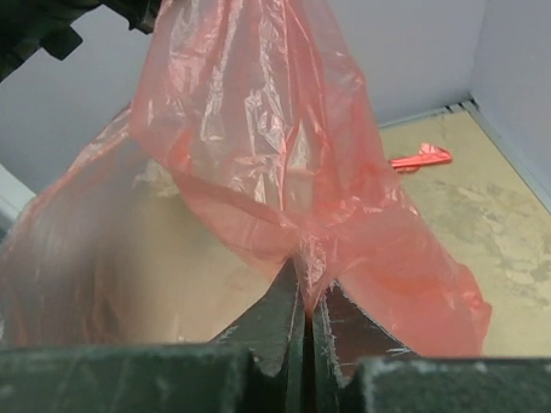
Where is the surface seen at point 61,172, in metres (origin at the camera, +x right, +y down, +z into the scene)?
(-0.414, -0.066, 0.957)

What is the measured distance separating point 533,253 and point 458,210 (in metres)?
0.142

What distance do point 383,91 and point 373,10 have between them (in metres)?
0.184

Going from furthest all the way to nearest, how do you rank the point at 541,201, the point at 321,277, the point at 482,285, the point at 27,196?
the point at 541,201
the point at 482,285
the point at 27,196
the point at 321,277

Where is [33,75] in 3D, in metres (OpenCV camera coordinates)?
(-0.389, -0.211, 0.797)

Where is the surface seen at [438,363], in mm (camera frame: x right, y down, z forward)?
(11, 11, 32)

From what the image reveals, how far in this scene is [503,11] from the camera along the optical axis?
0.835 metres

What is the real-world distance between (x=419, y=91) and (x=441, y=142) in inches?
5.51

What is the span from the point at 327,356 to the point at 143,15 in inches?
10.64

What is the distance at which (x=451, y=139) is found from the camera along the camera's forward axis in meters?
0.930

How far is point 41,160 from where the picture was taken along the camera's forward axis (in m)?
0.924

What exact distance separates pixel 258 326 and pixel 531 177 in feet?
2.922

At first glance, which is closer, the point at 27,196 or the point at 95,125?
the point at 27,196

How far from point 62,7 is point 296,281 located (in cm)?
28.0

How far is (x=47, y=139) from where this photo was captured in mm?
892

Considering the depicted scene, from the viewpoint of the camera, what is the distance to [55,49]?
1.204ft

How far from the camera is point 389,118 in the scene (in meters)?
1.037

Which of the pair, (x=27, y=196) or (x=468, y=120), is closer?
(x=27, y=196)

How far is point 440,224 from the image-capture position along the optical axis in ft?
2.627

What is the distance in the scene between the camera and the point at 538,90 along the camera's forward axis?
794mm

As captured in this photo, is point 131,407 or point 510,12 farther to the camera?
point 510,12

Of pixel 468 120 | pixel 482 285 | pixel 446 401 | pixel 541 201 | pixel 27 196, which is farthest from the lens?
pixel 468 120

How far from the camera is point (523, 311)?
678mm
